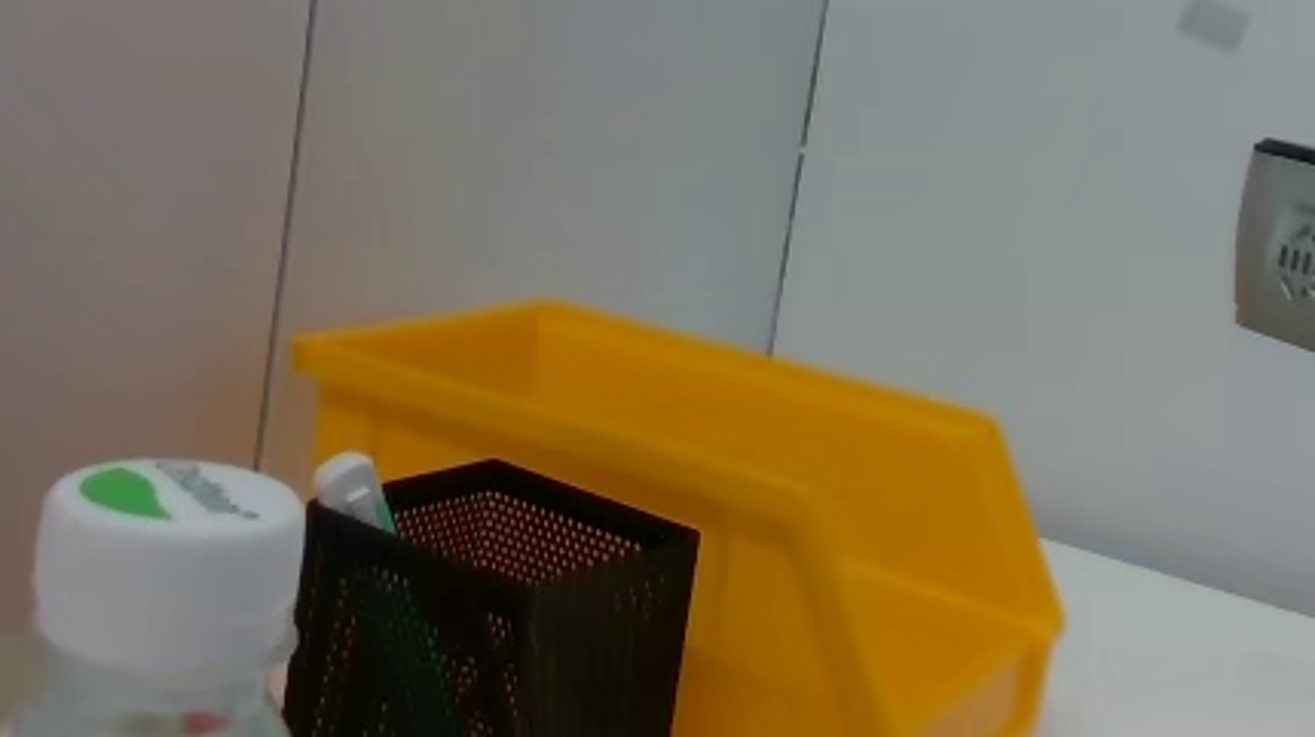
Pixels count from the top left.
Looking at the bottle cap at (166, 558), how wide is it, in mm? 31 mm
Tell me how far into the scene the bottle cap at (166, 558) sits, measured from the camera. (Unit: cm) 22.5 cm
